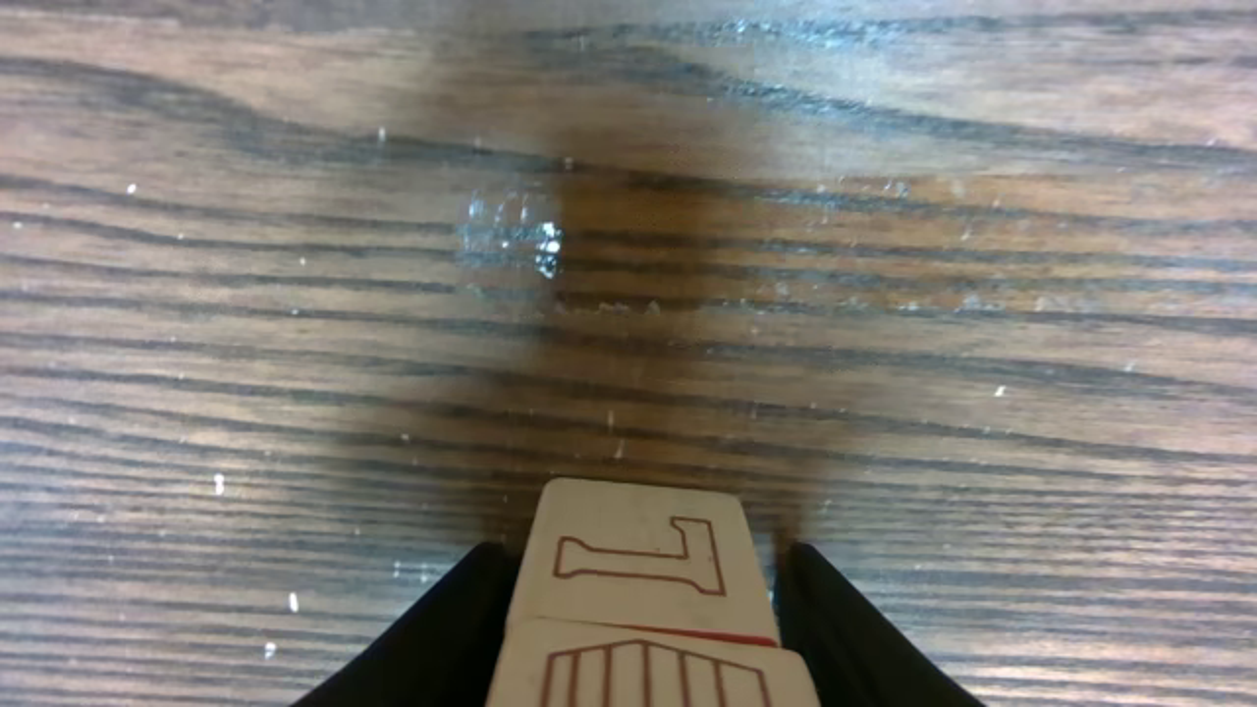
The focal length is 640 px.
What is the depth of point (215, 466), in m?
0.10
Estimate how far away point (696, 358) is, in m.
0.09
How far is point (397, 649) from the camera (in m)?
0.06
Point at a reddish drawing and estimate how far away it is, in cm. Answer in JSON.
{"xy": [631, 656], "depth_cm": 6.3}
